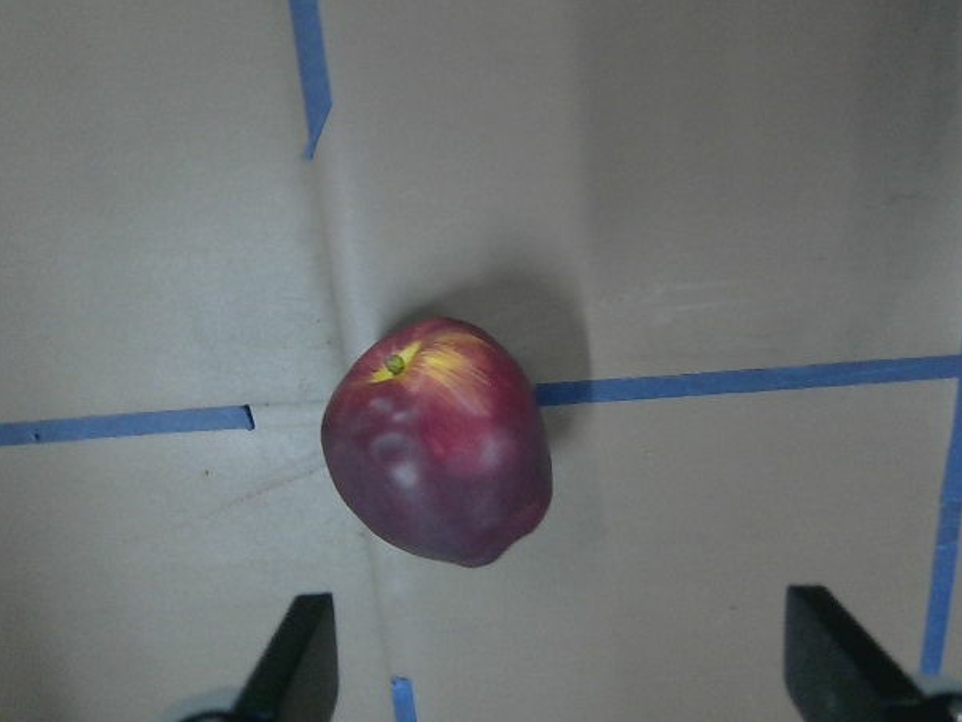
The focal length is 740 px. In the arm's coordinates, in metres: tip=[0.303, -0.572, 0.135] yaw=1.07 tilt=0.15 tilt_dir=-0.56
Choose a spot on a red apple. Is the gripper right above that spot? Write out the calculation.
Red apple: at (431, 428)
Going straight down, the gripper lands at: (539, 445)
Error right in the image: about -0.034 m
Error up in the image: about 0.011 m
Image right, in the arm's axes = (cos(yaw), sin(yaw)) = (cos(1.07), sin(1.07)) = (0.480, 0.877)
Image up, in the arm's axes = (-sin(yaw), cos(yaw)) = (-0.877, 0.480)
Move = error right * image right + error up * image up = -0.034 * (0.480, 0.877) + 0.011 * (-0.877, 0.480) = (-0.026, -0.025) m
New position = tip + move = (0.303, -0.572) + (-0.026, -0.025) = (0.277, -0.597) m
Distance to move = sqrt((-0.026)^2 + (-0.025)^2) = 0.036 m
Lined up (within 0.02 m)? 0.036 >= 0.02, so no
